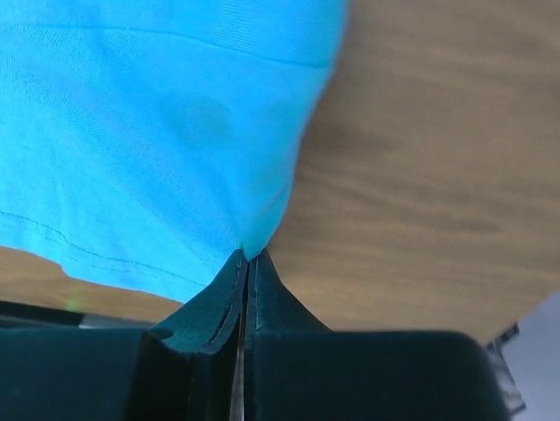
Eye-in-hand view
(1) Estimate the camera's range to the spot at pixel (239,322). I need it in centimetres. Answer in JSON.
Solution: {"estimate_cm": 8.1}
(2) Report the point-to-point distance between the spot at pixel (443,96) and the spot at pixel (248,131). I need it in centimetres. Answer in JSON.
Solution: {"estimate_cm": 6.9}
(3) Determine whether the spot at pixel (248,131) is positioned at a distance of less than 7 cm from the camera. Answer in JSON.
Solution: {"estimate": false}
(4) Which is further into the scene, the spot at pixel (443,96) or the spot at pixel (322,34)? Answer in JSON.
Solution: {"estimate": "spot at pixel (443,96)"}
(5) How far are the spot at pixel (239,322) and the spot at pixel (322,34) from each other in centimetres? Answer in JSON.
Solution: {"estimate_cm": 8.7}
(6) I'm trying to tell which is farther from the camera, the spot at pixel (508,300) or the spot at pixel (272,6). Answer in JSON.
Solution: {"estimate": "spot at pixel (508,300)"}
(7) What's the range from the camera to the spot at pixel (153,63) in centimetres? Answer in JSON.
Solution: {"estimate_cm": 12.6}
